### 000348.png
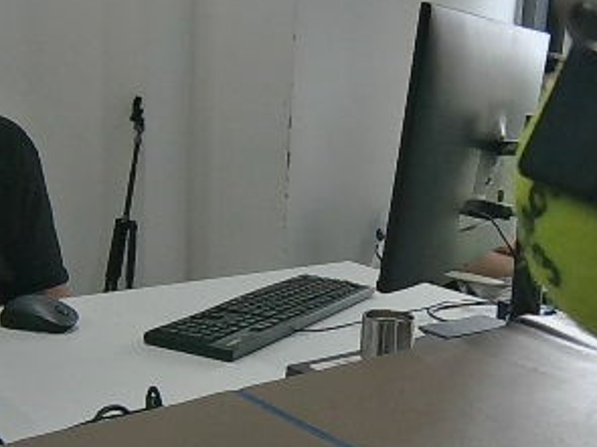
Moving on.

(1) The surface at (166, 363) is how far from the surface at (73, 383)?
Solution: 0.127 m
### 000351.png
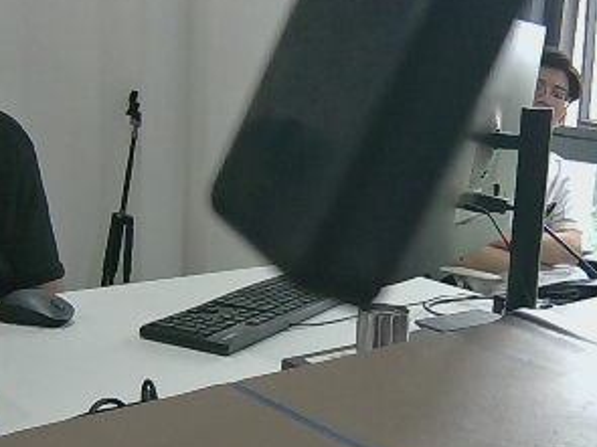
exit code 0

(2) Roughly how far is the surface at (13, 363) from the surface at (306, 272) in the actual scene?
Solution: 1.015 m
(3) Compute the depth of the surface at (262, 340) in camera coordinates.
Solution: 1.248 m
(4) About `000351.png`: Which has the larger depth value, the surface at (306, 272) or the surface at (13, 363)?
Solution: the surface at (13, 363)
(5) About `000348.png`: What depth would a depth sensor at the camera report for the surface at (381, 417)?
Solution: 0.775 m
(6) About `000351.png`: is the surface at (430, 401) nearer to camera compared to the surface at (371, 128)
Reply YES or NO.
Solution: NO
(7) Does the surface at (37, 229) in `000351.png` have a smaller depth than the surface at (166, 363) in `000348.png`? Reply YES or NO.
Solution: NO
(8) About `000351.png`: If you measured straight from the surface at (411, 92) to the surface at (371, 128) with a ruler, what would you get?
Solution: 0.010 m
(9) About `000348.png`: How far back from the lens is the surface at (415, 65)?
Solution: 1.033 m
